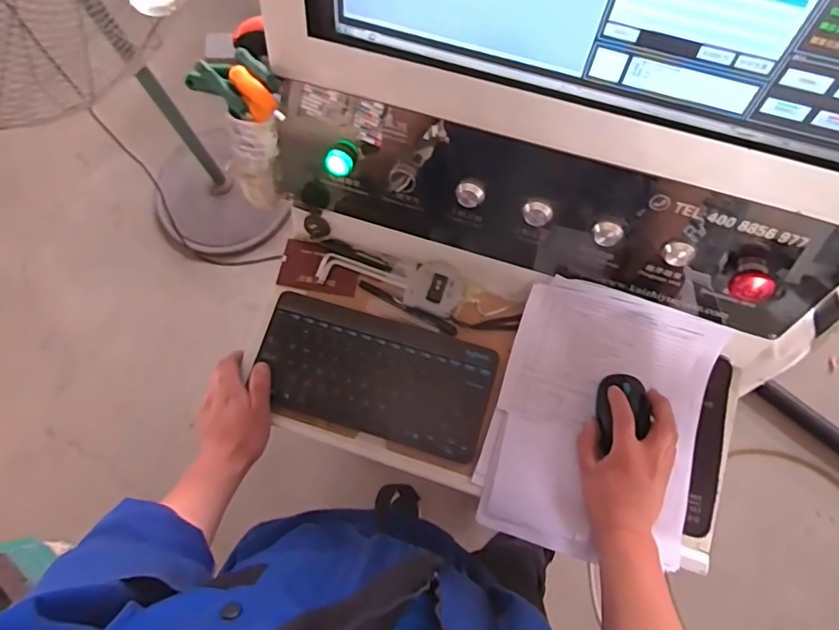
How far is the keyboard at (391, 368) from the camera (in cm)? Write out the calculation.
Edge pixels: (261, 342), (486, 409)
Actual size ≈ 28.3 cm
Size in pixels = √((486 − 261)² + (409 − 342)²) = 235 px
Focal length ≈ 540 px
Depth = focal length × actual size ÷ size in pixels = 540 × 28.3 ÷ 235 = 65.0 cm
